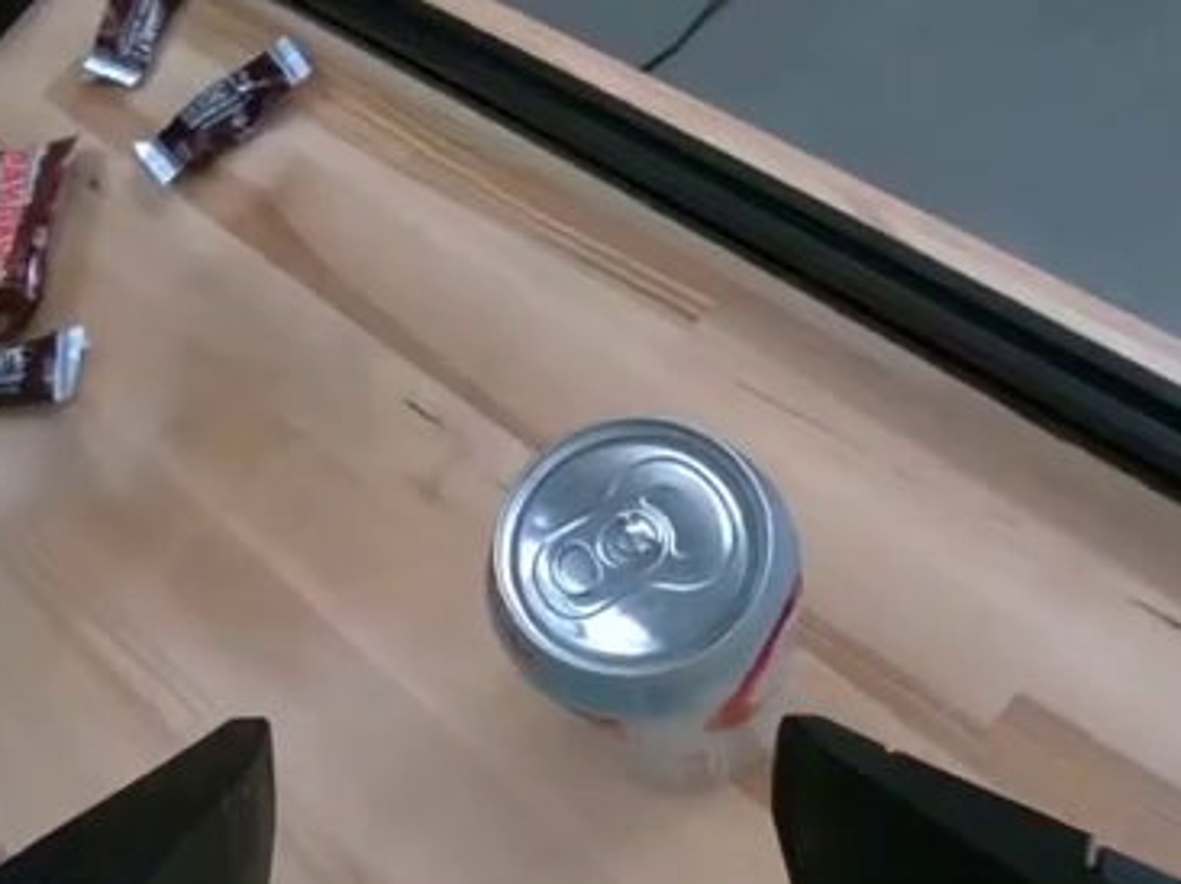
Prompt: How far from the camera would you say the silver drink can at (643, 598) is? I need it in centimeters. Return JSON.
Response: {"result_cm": 20.0}

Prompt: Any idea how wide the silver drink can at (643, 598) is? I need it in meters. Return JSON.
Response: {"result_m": 0.060}

